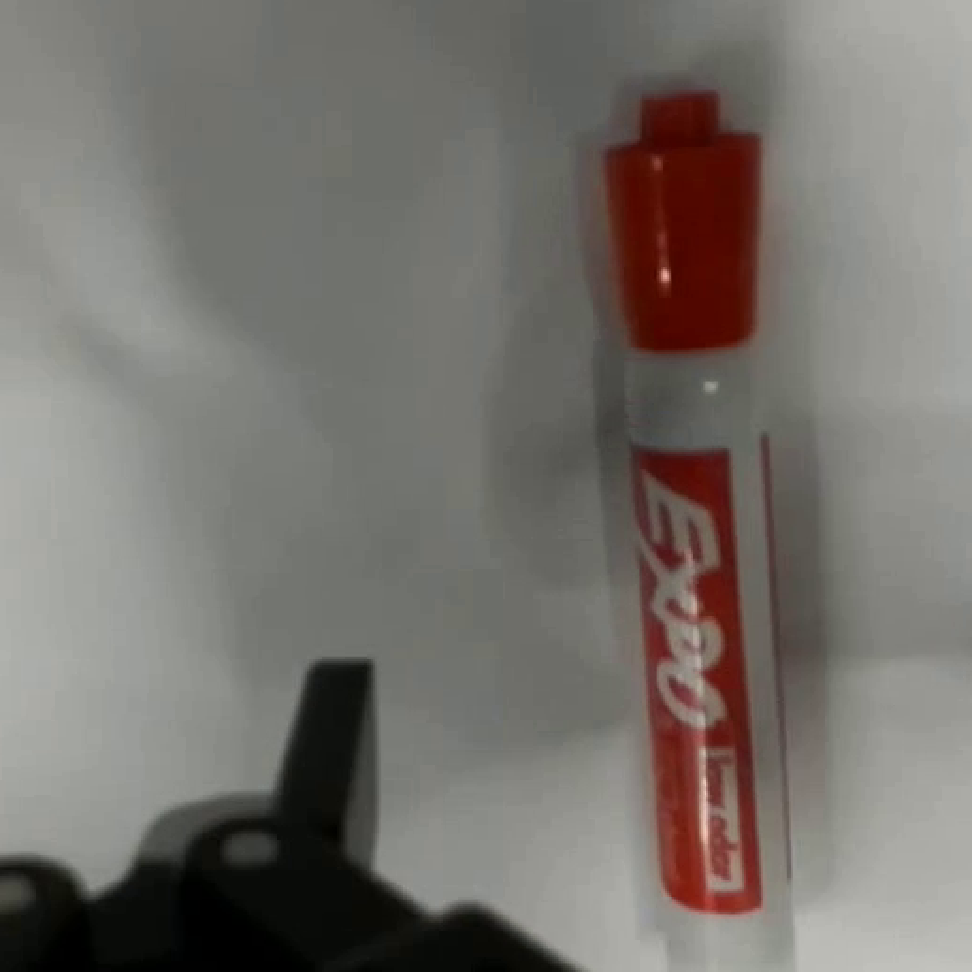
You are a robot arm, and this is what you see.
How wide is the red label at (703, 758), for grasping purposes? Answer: 1.3 centimetres
